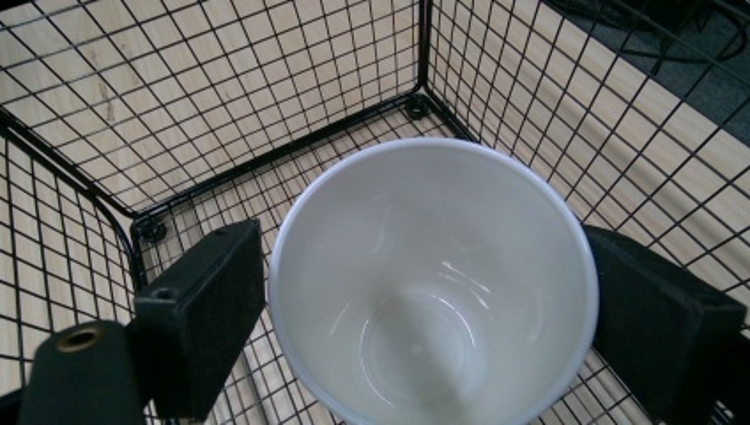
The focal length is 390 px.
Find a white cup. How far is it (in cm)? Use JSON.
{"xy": [434, 293], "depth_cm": 12.2}
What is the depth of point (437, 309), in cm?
12.2
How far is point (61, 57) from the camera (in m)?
0.311
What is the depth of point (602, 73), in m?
0.259
